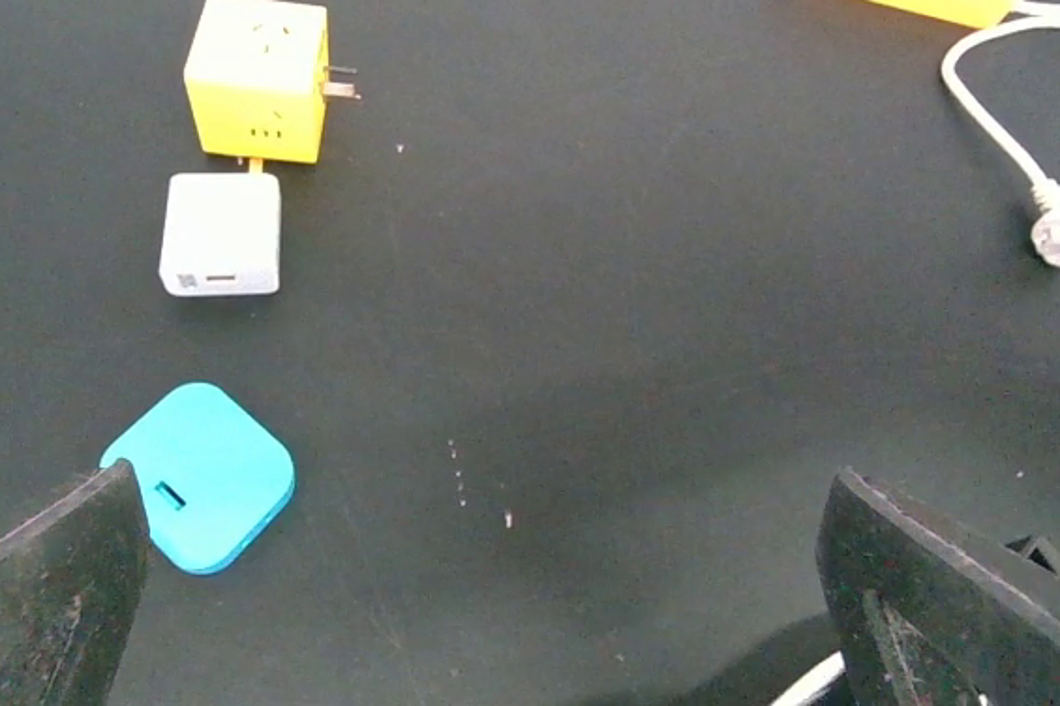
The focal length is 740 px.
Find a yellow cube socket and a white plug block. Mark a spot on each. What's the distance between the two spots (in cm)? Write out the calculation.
Yellow cube socket: at (259, 72), depth ≈ 34.6 cm
White plug block: at (222, 216), depth ≈ 33.6 cm
Difference across the image ≈ 7.0 cm
Depth difference = 34.6 - 33.6 = 1.0 cm
Straight-line distance = √(difference across the image² + depth difference²) = √(7.0² + 1.0²) = 7.1 cm
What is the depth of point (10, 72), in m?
0.40
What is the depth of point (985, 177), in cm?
46.4
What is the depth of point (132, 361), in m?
0.32
